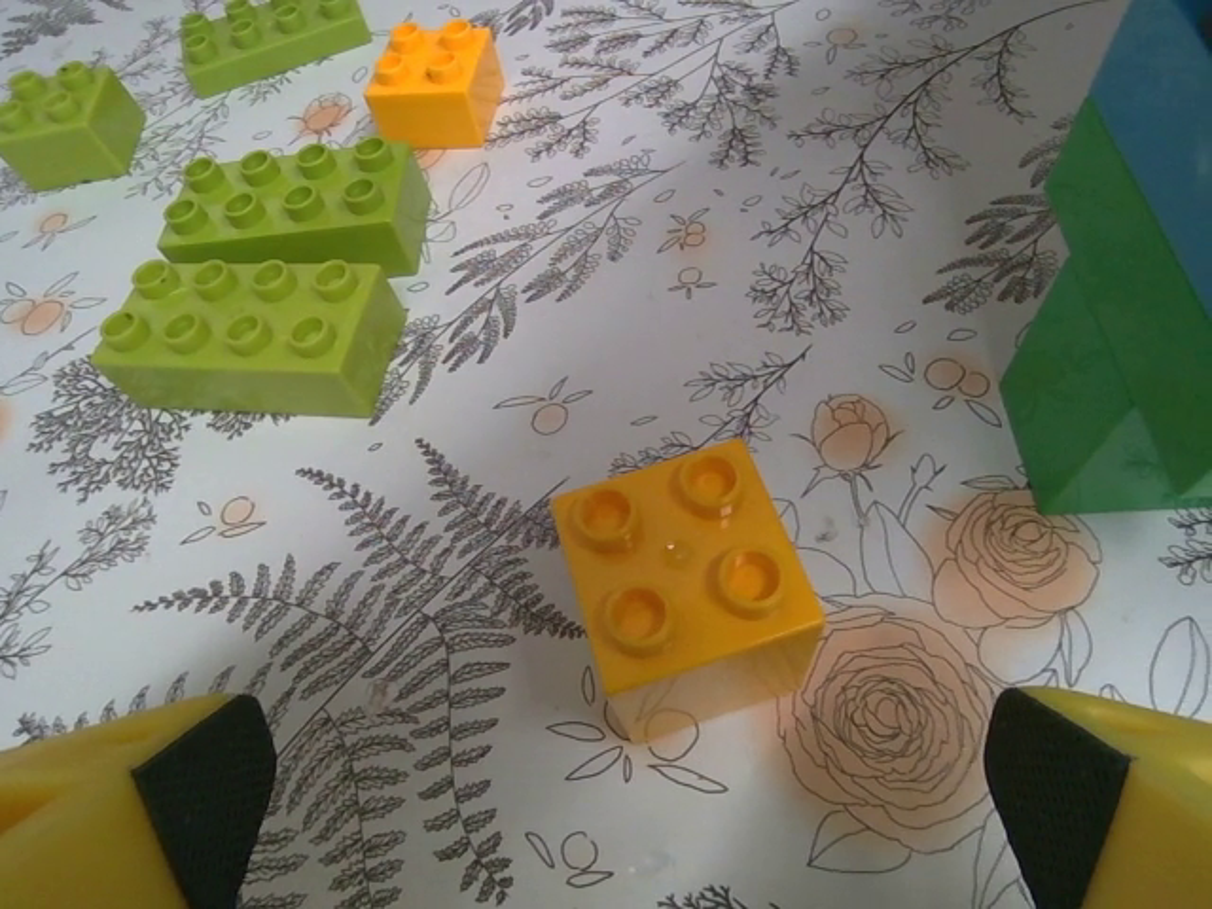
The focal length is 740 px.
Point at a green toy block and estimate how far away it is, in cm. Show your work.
Location: (275, 336)
Opposite edges: (102, 327), (395, 340)
Apparent size = sqrt((395 - 102)^2 + (340 - 327)^2) = 293 px
Actual size ≈ 6.6 cm
Distance from the camera = focal length * actual size / apparent size = 740 * 6.6 / 293 = 16.7 cm
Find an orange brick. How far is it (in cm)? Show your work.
Location: (436, 89)
Opposite edges: (370, 83), (502, 83)
Apparent size = 502 - 370 = 132 px
Actual size ≈ 4.0 cm
Distance from the camera = focal length * actual size / apparent size = 740 * 4.0 / 132 = 22.4 cm
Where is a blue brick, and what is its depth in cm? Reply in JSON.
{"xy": [1150, 93], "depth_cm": 9.3}
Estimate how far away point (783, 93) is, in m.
0.216
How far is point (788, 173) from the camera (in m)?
0.199
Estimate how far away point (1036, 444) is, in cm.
14.1
